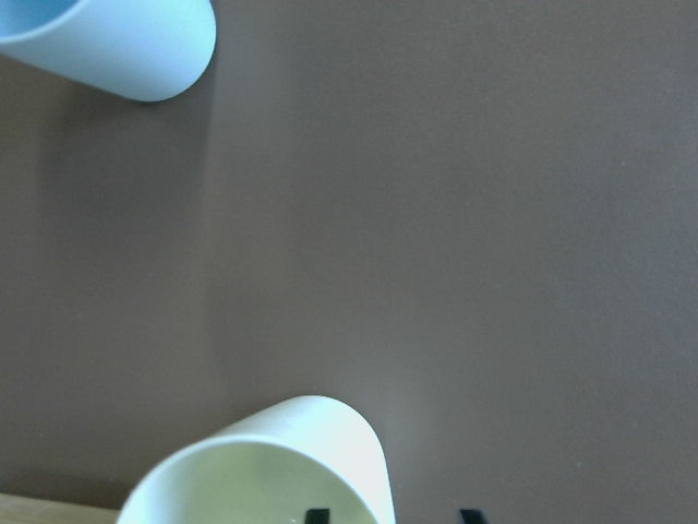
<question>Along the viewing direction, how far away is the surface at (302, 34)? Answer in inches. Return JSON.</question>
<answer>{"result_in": 8.3}</answer>
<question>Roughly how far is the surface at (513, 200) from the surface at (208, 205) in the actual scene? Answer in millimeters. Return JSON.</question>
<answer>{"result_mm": 125}</answer>
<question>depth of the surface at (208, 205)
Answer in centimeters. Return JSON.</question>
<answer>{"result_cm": 21.5}</answer>
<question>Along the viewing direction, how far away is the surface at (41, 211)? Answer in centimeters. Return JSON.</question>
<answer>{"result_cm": 22.6}</answer>
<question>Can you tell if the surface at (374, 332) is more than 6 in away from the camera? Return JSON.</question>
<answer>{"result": true}</answer>
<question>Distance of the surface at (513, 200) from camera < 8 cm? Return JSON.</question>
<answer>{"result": false}</answer>
